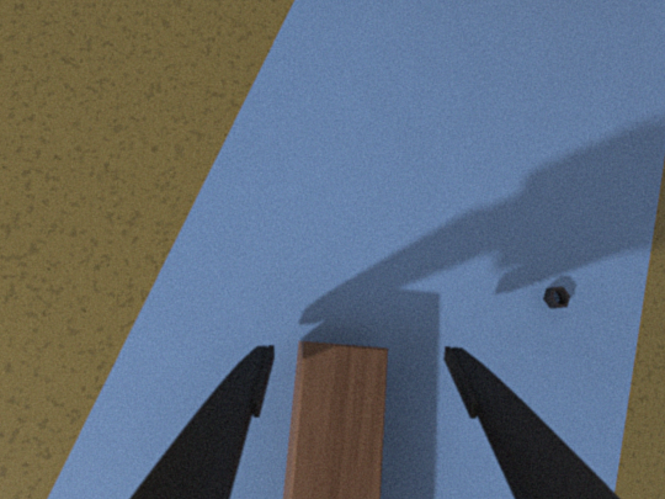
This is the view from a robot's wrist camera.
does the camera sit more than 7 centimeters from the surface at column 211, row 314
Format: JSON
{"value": true}
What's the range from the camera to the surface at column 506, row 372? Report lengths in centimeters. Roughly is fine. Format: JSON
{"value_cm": 18}
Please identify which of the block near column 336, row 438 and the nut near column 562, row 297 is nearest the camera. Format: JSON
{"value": "block"}
